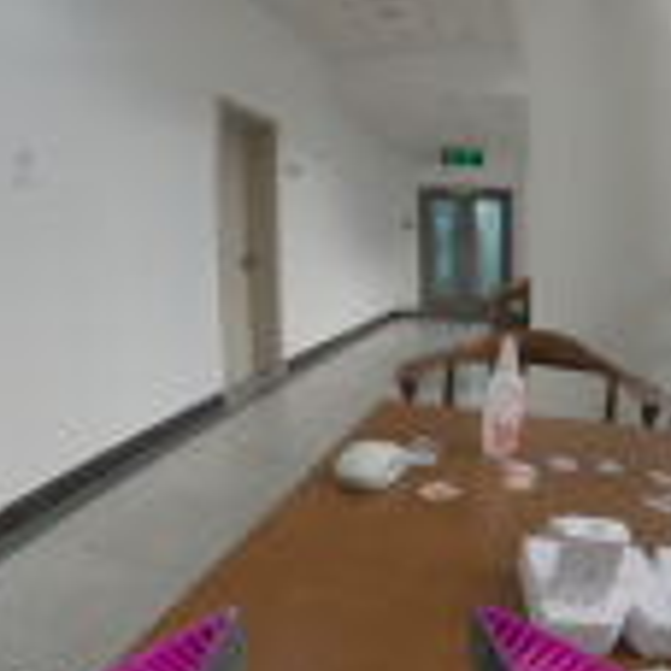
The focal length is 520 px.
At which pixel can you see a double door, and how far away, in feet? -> column 462, row 244, 23.6 feet
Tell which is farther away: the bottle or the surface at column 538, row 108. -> surface at column 538, row 108
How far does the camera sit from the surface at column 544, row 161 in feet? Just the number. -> 5.7
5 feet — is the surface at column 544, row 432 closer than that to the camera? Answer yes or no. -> Yes.
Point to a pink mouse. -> Not found.
